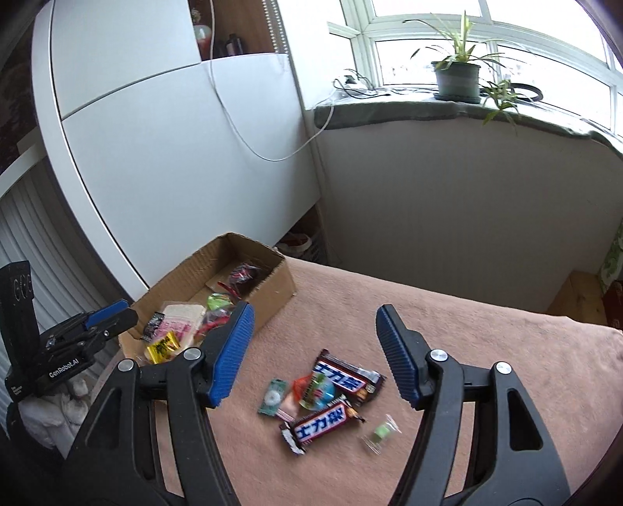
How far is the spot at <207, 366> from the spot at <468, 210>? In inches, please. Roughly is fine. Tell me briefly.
That's roughly 28 inches.

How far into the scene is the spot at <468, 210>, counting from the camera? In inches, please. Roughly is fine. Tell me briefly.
I'd say 23 inches.

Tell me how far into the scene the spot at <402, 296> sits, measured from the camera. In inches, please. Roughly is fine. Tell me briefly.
Approximately 12 inches.

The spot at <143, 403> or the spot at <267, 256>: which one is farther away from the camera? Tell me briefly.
My answer is the spot at <267, 256>.

